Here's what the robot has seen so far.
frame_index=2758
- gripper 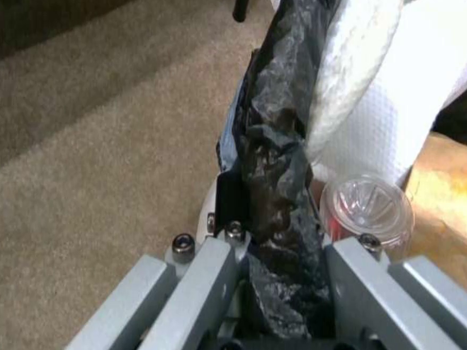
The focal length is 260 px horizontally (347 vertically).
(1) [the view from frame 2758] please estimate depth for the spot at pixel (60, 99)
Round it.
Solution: 38cm
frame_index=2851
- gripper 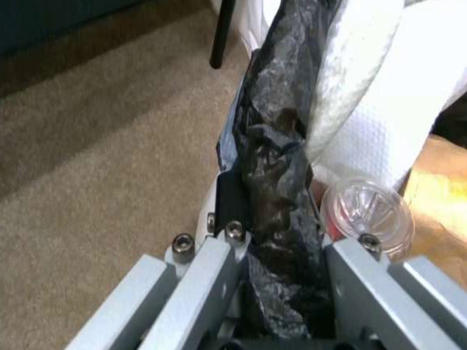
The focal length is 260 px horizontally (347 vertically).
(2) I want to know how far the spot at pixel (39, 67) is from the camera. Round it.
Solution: 43cm
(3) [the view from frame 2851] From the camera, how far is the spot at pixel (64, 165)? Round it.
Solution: 39cm
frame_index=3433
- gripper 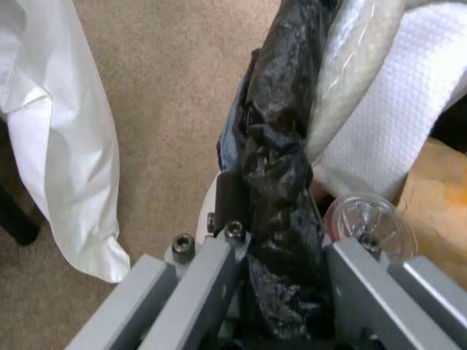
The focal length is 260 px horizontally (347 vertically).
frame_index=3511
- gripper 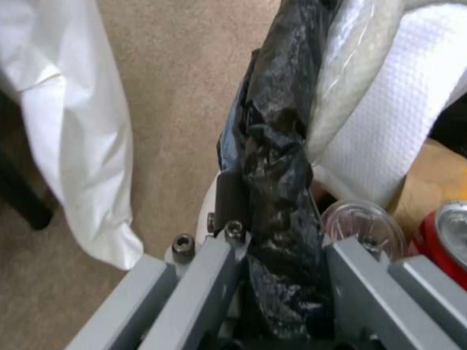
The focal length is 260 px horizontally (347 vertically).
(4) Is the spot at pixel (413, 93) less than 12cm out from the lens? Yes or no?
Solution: No
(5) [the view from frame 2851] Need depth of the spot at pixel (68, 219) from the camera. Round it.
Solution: 37cm
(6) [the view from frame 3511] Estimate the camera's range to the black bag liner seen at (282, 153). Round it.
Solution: 9cm
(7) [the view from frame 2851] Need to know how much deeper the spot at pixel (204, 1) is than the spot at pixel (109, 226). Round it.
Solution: 22cm
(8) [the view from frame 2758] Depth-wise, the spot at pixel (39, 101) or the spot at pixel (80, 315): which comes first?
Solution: The spot at pixel (80, 315)
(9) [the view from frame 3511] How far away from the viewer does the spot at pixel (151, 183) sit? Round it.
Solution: 42cm
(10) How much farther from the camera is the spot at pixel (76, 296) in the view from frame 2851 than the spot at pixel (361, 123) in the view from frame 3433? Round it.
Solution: 16cm
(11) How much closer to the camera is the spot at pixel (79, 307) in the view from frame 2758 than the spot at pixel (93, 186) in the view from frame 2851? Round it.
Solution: 8cm
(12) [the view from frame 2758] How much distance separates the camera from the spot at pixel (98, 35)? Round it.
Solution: 43cm
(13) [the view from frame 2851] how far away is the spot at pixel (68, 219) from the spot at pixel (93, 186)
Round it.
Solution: 5cm
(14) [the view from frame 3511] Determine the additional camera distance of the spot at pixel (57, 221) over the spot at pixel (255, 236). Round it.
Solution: 27cm
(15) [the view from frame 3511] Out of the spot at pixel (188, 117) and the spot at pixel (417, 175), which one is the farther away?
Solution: The spot at pixel (188, 117)
